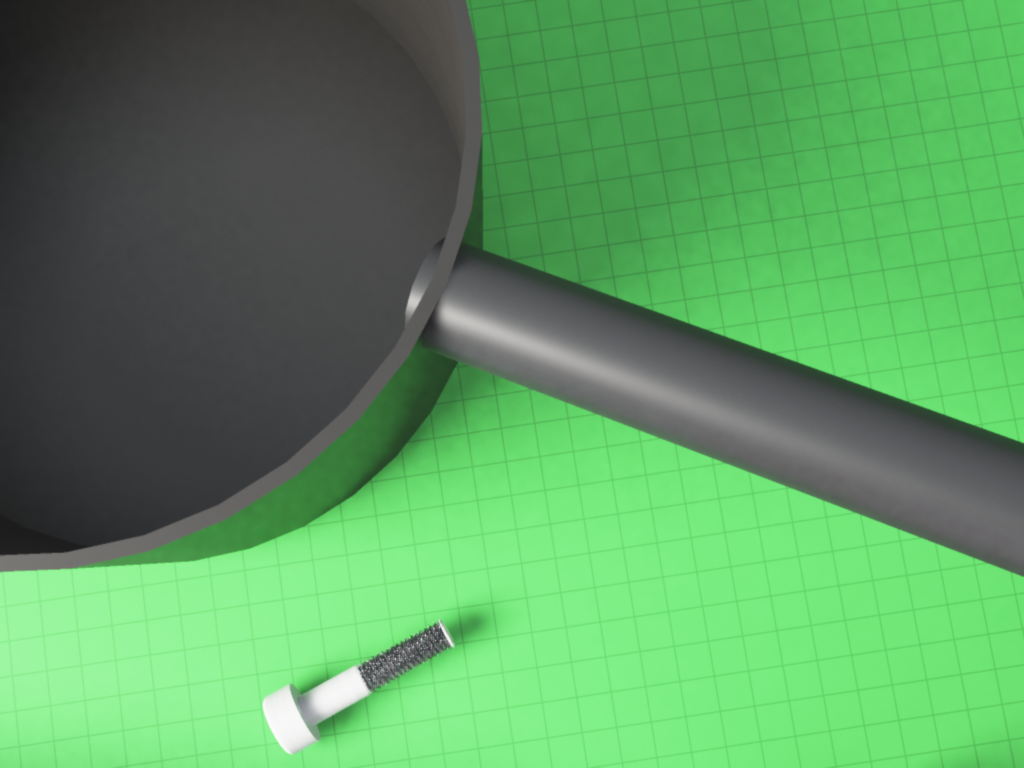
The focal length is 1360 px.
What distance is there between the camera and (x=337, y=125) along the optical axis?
13.70 inches

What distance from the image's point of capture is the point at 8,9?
353 millimetres

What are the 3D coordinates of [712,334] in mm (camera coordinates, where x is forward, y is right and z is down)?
(244, 36, -9)

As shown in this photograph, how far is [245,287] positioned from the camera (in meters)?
0.342

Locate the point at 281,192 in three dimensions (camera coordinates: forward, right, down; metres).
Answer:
(0.346, -0.059, -0.049)

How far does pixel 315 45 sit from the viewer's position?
13.82 inches

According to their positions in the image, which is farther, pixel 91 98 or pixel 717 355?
pixel 91 98

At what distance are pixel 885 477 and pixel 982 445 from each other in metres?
0.017

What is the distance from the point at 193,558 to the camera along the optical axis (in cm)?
31.9

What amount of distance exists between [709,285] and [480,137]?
11.0 centimetres

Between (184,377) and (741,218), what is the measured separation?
0.147 metres

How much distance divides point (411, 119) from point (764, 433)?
0.154 m

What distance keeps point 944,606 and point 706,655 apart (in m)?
0.060

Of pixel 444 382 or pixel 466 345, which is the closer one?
pixel 466 345

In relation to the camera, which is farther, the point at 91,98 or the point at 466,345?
the point at 91,98

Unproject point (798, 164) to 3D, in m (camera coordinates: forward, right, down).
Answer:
(0.350, 0.074, -0.057)

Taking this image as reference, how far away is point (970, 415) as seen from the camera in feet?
1.116

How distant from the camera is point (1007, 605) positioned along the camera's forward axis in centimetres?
33.4

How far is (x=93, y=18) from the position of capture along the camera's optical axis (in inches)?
13.88

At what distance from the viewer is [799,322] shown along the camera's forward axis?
1.128 feet

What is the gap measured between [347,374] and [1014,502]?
171 mm
